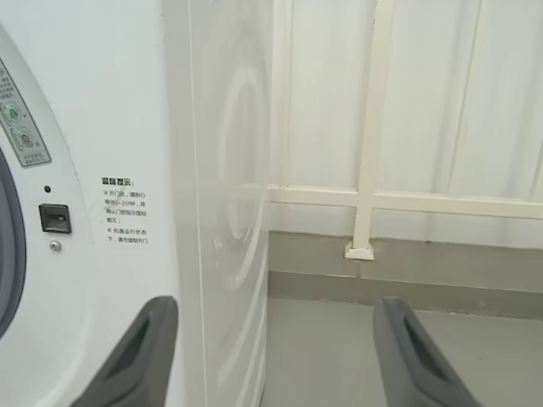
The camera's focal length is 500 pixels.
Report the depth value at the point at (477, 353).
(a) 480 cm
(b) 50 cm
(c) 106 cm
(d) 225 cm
(c) 106 cm
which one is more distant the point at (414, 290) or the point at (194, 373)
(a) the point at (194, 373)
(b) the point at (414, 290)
(b) the point at (414, 290)
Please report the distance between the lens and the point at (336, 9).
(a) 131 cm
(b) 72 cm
(a) 131 cm
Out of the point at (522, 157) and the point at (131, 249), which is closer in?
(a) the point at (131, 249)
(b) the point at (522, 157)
(a) the point at (131, 249)
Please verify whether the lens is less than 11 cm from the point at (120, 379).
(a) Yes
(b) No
(a) Yes
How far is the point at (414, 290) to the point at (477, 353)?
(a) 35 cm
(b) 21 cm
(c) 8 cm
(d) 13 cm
(b) 21 cm
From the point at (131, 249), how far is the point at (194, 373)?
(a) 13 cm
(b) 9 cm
(a) 13 cm
